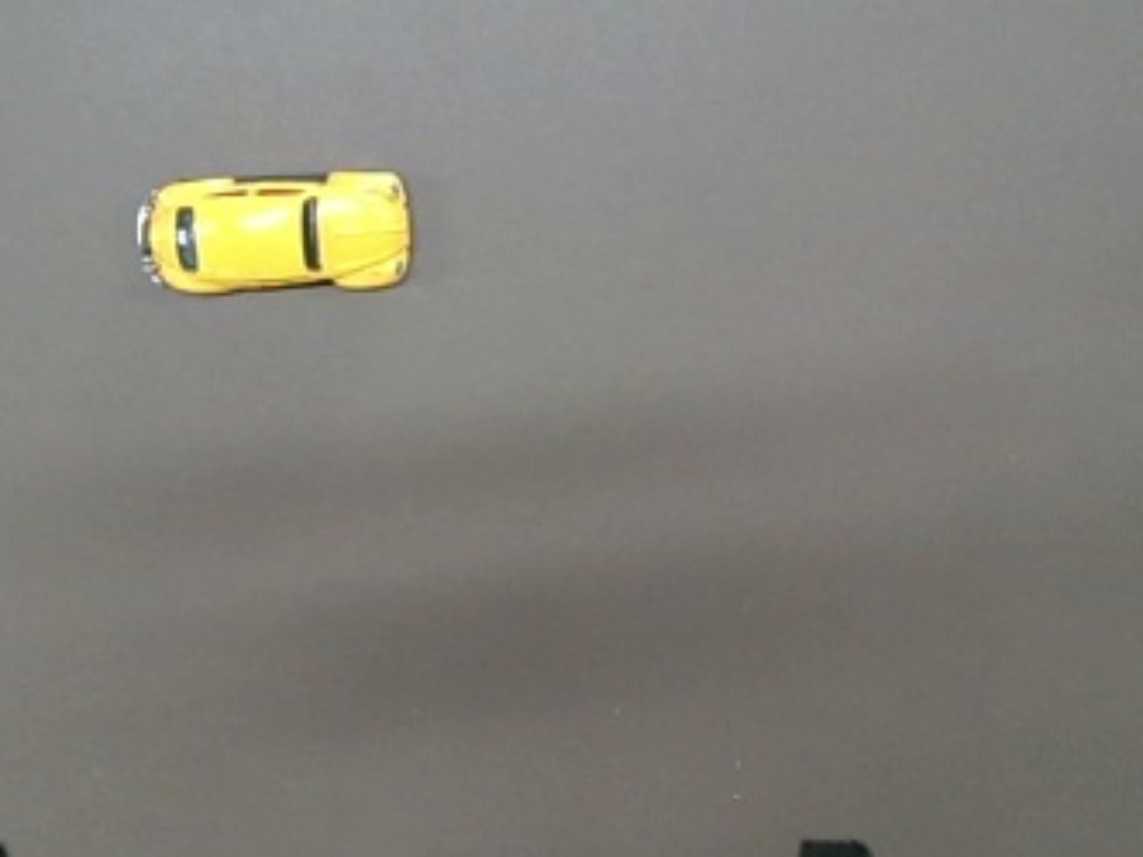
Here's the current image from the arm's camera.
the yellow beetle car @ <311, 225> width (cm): 4.4
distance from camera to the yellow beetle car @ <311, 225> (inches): 21.1
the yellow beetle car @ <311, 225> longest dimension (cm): 11.0
